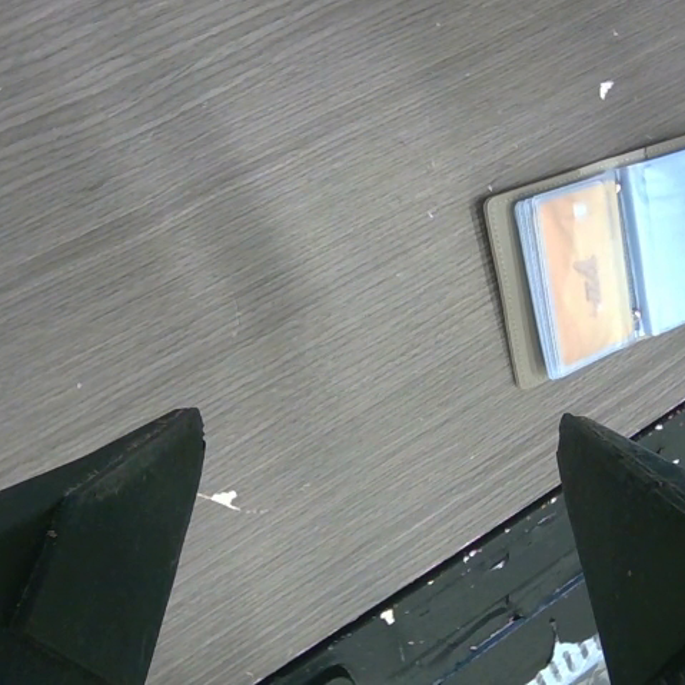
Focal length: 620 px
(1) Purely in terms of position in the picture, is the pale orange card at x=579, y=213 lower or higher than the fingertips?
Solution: Higher.
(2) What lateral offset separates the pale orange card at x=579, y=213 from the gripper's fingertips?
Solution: 9.9 centimetres right.
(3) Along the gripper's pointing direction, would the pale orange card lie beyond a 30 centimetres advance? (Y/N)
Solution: N.
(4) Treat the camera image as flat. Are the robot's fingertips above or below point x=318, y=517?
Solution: Above.
